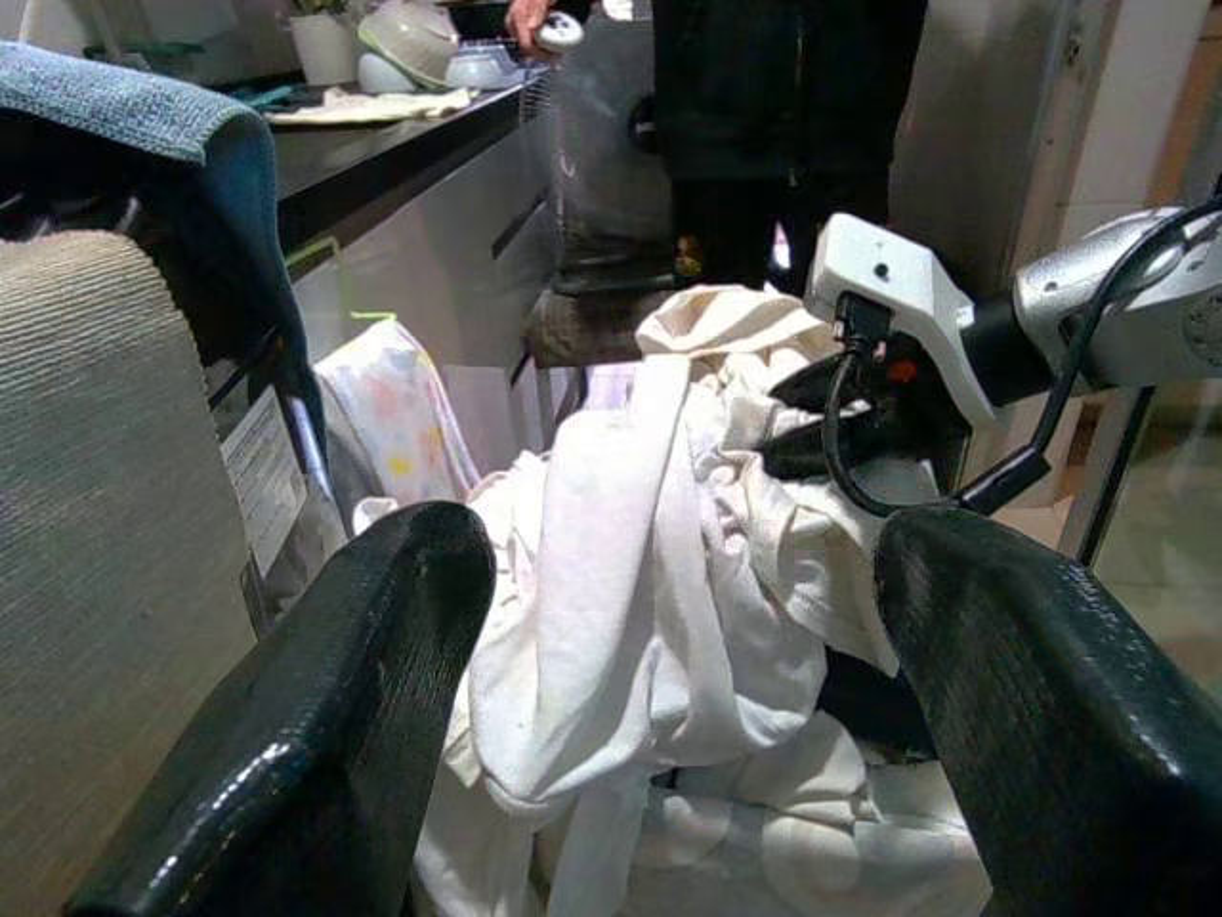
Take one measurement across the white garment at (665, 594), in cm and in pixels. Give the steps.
Physical size ≈ 17.8 cm
Edges: (550, 461), (788, 737)
Size in pixels = √((788 − 550)² + (737 − 461)²) = 364 px
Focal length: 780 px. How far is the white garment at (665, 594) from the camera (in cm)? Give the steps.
Depth = focal length × physical size / size in pixels = 780 × 17.8 / 364 = 38.1 cm
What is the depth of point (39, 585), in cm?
19.0
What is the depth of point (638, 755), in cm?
35.0
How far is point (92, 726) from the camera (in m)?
0.203
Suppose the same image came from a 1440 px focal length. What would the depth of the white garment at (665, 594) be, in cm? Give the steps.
Depth = focal length × physical size / size in pixels = 1440 × 17.8 / 364 = 70.4 cm
